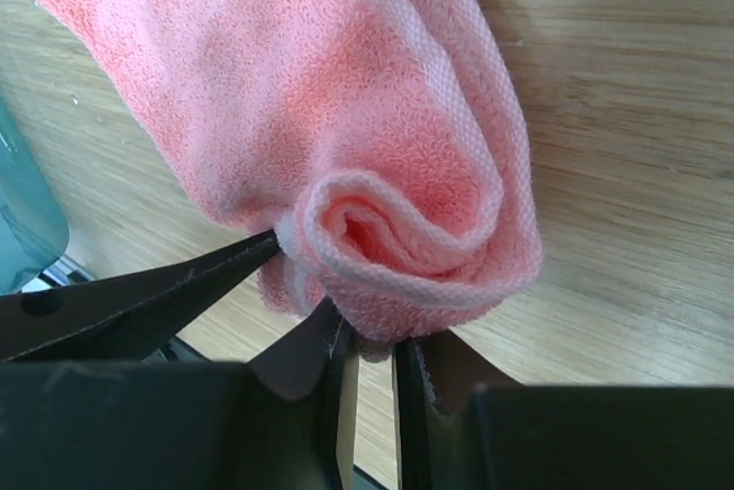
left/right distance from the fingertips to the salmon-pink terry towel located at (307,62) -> 17 millimetres left
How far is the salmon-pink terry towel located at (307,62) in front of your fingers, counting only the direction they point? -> 33 millimetres
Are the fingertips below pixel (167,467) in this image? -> no
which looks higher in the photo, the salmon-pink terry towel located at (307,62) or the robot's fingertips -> the salmon-pink terry towel located at (307,62)
